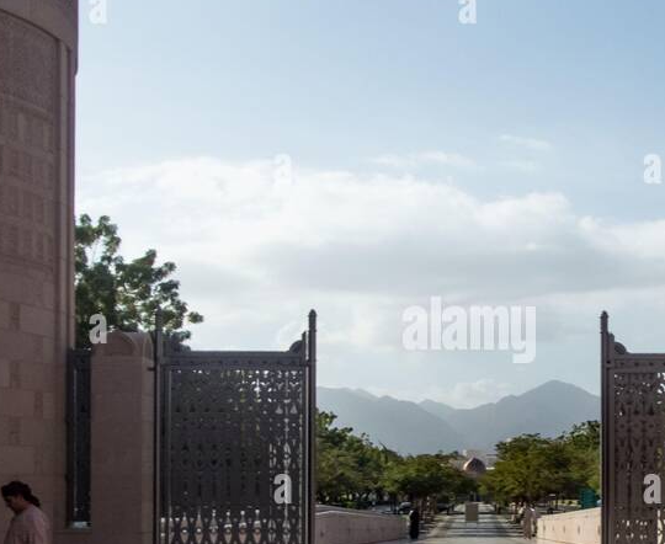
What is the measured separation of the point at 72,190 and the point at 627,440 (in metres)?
5.75

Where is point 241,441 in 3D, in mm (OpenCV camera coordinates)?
(-843, 1593, 12048)

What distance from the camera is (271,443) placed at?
12.0 metres

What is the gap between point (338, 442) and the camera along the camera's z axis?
56.6 m

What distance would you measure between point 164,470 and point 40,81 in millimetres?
3709

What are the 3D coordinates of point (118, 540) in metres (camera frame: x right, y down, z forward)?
(-1.93, 2.44, 11.68)

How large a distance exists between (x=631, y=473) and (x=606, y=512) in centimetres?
43

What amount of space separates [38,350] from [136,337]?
86 cm

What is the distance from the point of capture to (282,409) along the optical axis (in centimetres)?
1203

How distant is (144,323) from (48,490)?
10.9 metres

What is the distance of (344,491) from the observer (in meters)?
55.5

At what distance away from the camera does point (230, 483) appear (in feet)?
39.3

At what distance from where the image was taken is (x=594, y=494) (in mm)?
43781

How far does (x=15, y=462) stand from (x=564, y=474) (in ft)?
139

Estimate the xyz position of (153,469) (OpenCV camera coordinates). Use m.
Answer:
(-1.66, 1.85, 12.03)

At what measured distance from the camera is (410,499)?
69.3 metres

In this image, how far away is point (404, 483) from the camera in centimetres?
6674

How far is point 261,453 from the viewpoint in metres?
12.0
